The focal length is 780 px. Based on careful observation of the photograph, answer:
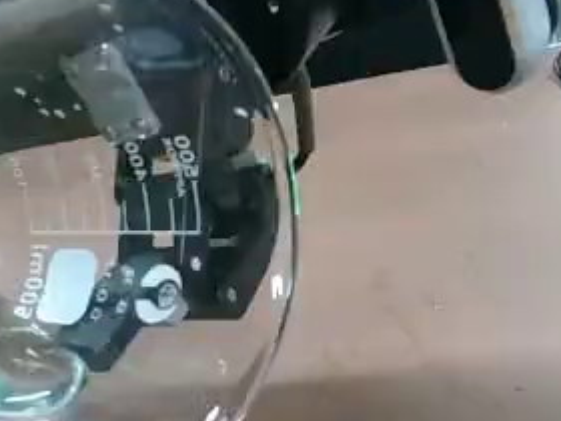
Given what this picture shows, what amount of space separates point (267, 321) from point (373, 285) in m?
0.335

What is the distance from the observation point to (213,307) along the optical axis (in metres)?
0.263

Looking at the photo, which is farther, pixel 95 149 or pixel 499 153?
pixel 499 153

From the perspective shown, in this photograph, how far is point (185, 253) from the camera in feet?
0.885

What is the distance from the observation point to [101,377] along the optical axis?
23.9cm

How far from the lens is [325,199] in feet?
2.638

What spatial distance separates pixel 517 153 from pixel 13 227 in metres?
0.667

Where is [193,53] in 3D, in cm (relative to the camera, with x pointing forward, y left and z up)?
(24.3, 2.7, 4.8)

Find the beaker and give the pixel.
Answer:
[47,237]

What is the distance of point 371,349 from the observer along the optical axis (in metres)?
0.504

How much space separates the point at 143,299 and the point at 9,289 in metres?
0.046

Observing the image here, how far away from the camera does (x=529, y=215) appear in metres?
0.671

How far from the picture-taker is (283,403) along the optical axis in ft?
1.512

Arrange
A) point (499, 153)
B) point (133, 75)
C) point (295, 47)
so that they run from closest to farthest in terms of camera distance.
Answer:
point (133, 75) → point (295, 47) → point (499, 153)

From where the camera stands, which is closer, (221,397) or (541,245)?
(221,397)

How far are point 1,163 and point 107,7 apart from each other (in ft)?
0.232

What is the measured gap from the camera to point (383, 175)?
0.843 meters

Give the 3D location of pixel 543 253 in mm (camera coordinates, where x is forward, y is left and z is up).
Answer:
(599, -195, -34)
